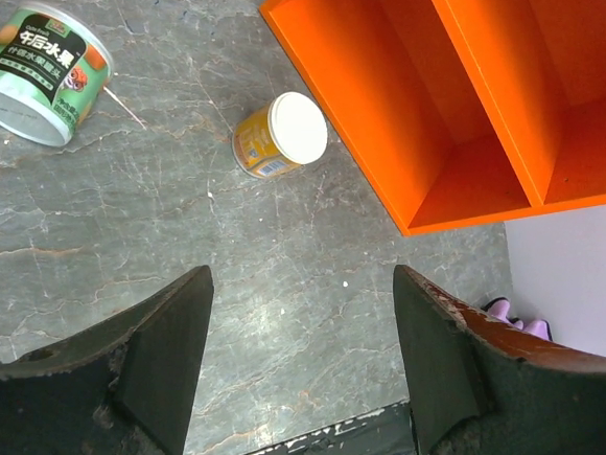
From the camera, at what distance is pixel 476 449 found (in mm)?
75

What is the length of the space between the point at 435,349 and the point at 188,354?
0.069 metres

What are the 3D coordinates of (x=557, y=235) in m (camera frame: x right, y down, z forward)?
(0.486, 0.016, 0.768)

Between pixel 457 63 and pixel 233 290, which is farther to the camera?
pixel 457 63

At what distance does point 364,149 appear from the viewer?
0.527 meters

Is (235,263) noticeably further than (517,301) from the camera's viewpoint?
No

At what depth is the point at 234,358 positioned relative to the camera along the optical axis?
1.235 feet

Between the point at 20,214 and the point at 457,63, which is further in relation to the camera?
the point at 457,63

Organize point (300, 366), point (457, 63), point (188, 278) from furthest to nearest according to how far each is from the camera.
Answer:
point (457, 63) → point (300, 366) → point (188, 278)

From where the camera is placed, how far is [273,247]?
42.4 cm

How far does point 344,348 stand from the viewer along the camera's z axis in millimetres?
468

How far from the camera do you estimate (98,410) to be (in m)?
0.070

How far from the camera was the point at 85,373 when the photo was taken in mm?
66

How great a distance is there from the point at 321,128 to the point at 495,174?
280mm

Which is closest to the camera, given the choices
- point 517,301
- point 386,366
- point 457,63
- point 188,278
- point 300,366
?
point 188,278

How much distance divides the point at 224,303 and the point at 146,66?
8.87 inches

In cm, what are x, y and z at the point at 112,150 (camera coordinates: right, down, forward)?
(-15.6, -6.3, 33.3)

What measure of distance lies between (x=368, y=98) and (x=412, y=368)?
0.480 metres

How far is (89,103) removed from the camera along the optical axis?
28.4cm

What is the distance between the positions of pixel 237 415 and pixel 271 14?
42.0 centimetres

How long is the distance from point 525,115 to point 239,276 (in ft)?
1.127

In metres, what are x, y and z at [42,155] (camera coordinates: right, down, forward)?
(-0.193, -0.053, 0.300)

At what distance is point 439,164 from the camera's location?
2.104 ft
